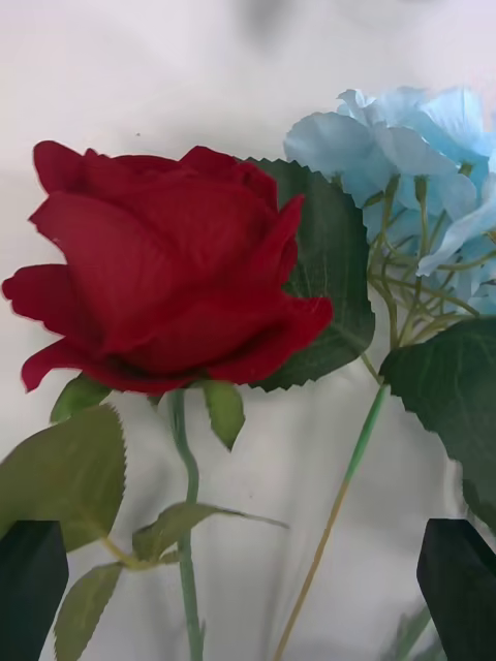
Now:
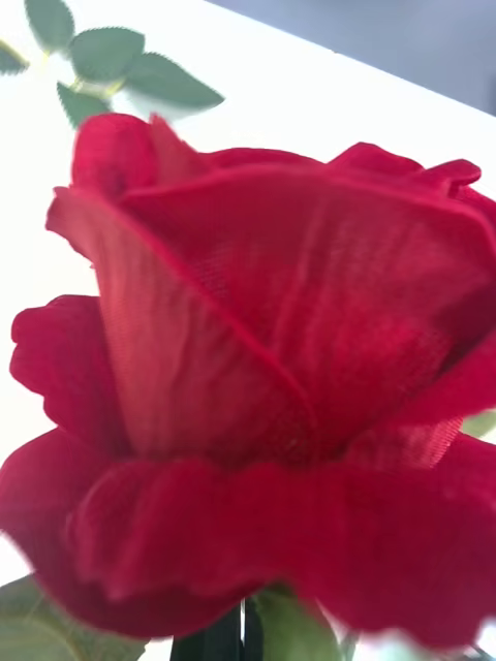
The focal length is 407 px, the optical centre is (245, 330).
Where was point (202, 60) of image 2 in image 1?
out of view
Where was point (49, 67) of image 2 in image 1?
out of view
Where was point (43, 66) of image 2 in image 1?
out of view
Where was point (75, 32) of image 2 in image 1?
out of view
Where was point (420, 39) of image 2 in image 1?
out of view
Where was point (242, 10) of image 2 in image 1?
out of view
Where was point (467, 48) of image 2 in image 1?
out of view
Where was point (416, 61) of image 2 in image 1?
out of view
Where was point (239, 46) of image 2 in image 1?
out of view
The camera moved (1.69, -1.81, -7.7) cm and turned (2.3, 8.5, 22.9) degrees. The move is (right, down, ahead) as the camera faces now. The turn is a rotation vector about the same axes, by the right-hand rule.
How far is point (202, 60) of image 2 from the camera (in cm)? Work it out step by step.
Match in image 1: out of view, so can't triangulate
Depth by eye ≈ 27.2 cm
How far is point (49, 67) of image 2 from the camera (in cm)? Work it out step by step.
Match in image 1: out of view, so can't triangulate
Depth by eye ≈ 22.6 cm
